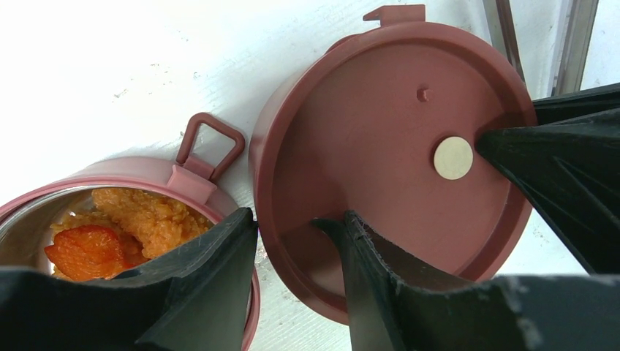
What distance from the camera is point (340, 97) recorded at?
0.445ft

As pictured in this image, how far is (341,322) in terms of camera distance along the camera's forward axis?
15.2cm

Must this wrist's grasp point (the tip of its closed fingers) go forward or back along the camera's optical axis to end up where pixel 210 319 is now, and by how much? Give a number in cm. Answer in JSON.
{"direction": "back", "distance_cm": 6.7}

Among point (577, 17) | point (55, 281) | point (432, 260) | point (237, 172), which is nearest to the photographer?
point (55, 281)

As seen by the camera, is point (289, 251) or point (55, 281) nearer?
point (55, 281)

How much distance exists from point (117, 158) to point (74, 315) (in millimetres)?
185

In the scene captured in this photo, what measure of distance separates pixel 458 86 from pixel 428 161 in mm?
38

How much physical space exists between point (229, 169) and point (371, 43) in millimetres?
133

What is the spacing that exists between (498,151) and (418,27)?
0.07 metres

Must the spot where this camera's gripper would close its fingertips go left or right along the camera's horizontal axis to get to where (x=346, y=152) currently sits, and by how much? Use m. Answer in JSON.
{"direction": "right", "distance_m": 0.022}

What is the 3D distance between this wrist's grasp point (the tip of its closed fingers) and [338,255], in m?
0.03

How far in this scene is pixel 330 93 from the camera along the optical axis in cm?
13.4

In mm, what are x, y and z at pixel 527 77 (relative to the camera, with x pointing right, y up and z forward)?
(185, 86, 264)

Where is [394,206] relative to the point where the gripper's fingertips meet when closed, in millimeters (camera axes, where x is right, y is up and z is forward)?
(47, 4, 6)

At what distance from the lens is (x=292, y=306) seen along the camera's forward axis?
258 millimetres

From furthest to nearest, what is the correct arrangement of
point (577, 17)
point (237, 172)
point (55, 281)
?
point (577, 17), point (237, 172), point (55, 281)

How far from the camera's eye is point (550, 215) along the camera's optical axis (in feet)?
0.45

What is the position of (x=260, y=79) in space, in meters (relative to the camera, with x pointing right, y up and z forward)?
(-0.032, 0.068, 0.213)

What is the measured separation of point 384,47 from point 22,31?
0.657 ft

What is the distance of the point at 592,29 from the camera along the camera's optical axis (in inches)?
9.63

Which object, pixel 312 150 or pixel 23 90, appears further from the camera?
pixel 23 90

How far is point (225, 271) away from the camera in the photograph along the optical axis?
0.10 metres

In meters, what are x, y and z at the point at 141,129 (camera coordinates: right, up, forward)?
(-0.107, 0.032, 0.203)

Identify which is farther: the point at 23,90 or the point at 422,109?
the point at 23,90

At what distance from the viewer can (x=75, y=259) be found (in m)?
0.15

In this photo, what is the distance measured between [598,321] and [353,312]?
0.08m

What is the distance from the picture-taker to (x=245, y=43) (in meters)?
0.21
